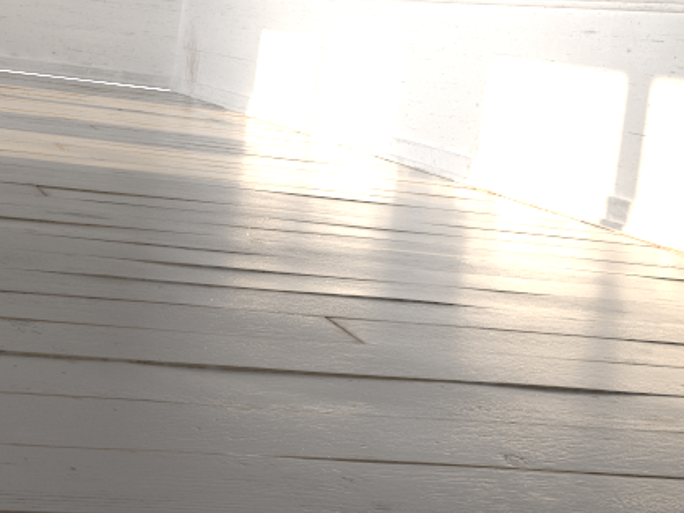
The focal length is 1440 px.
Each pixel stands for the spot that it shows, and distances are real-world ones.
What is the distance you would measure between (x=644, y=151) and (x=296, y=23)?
2.73 metres

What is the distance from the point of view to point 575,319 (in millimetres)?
2268

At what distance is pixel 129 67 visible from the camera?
7876 millimetres

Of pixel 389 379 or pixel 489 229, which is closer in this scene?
pixel 389 379

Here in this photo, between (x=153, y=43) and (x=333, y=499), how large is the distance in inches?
272

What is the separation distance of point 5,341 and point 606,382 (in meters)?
0.74

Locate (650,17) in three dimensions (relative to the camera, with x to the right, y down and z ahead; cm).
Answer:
(77, -60, 365)

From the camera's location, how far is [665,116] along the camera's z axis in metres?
3.57

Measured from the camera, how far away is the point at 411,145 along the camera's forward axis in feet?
16.1

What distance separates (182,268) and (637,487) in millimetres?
968

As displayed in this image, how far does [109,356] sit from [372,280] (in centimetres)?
84

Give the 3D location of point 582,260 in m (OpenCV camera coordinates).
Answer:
(0.48, 0.00, 3.00)

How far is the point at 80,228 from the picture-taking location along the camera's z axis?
2.45 m

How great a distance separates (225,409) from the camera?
1.43m

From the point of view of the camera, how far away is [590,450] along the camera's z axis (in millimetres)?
1501

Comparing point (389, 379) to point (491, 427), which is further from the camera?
point (389, 379)

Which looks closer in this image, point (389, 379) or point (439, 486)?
point (439, 486)

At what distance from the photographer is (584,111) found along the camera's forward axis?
12.9 feet

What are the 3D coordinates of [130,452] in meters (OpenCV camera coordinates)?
(-0.18, 0.16, 1.24)

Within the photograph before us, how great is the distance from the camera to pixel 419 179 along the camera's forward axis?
4379 mm

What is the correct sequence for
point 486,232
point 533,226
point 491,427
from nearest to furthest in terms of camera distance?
point 491,427, point 486,232, point 533,226

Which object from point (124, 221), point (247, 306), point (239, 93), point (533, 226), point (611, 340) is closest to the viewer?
point (247, 306)

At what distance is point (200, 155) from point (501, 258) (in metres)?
1.53
